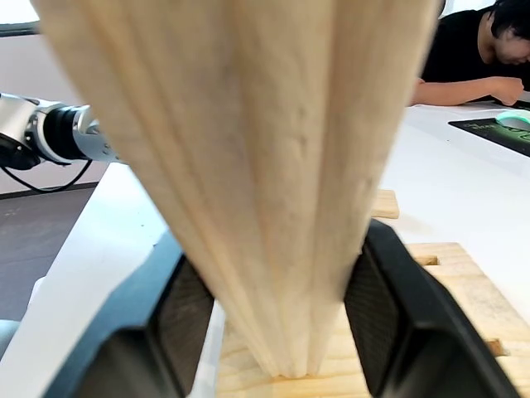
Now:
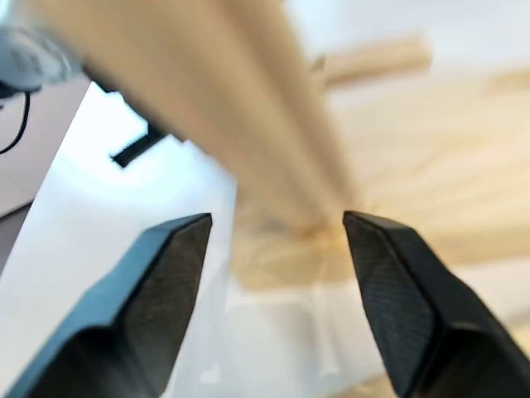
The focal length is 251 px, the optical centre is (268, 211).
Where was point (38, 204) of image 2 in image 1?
[75, 236]
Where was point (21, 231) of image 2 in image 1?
[57, 259]
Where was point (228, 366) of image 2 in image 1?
out of view
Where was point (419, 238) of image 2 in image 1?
on the gripper
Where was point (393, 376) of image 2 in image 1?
on the gripper
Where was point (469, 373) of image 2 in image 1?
on the gripper
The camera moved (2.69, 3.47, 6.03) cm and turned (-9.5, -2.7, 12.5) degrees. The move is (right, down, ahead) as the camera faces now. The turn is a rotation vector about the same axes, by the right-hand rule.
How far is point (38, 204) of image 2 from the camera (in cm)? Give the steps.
In image 1: (75, 236)
Lens distortion: small
With the camera's turn undone = (75, 236) rotated by (9.5, 2.7, -12.5) degrees = (101, 232)
Shift in x = 101 - 38 = 63 px
Pixels from centre = 101 - 268 = -167 px
Depth = (focal length × move right - pixels from centre × move ahead) / shift = (251 × 2.69 - (-167) × 6.03) / 63 = (675.19 - (-1007.01)) / 63 = 1682.2 / 63 = 26.7 cm
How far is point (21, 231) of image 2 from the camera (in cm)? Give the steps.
In image 1: (57, 259)
Lens distortion: small
With the camera's turn undone = (57, 259) rotated by (9.5, 2.7, -12.5) degrees = (92, 256)
Shift in x = 92 - 21 = 71 px
Pixels from centre = 92 - 268 = -176 px
Depth = (focal length × move right - pixels from centre × move ahead) / shift = (251 × 2.69 - (-176) × 6.03) / 71 = (675.19 - (-1061.28)) / 71 = 1736.47 / 71 = 24.5 cm
